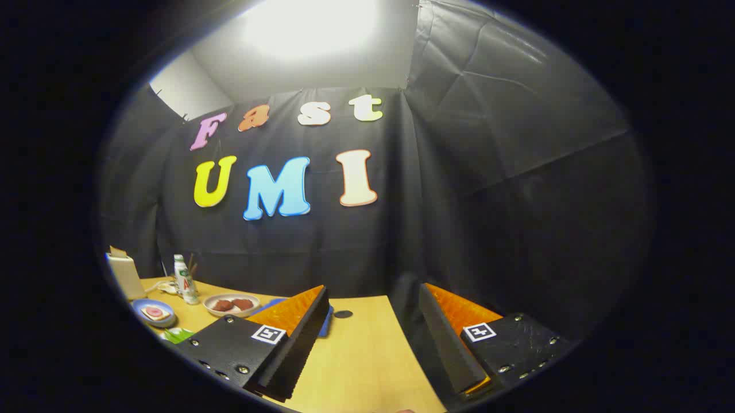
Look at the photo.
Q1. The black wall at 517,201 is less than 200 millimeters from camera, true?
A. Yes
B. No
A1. B

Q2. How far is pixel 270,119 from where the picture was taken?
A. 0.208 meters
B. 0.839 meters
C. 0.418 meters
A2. B

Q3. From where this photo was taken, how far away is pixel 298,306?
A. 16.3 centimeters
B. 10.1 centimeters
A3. B

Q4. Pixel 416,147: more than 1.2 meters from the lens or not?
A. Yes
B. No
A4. B

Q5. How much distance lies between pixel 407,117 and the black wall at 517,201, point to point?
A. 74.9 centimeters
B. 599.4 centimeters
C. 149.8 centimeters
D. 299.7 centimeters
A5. A

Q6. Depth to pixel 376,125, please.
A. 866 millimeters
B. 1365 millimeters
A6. A

